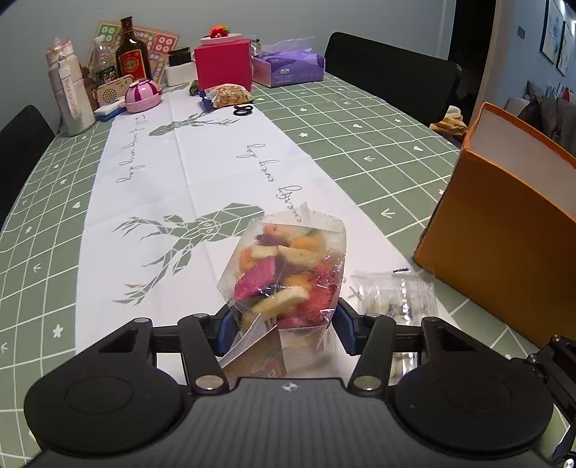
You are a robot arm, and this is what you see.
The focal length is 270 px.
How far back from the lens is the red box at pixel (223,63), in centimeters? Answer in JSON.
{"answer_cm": 47.2}

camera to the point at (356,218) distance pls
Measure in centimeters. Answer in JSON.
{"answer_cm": 26.0}

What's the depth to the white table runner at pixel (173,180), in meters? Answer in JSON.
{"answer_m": 0.304}

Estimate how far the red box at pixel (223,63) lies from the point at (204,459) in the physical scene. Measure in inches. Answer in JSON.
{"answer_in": 24.3}

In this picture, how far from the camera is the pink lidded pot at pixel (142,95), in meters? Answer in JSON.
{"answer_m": 0.468}

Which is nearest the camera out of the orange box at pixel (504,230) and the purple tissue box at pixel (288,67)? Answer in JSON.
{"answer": "orange box"}

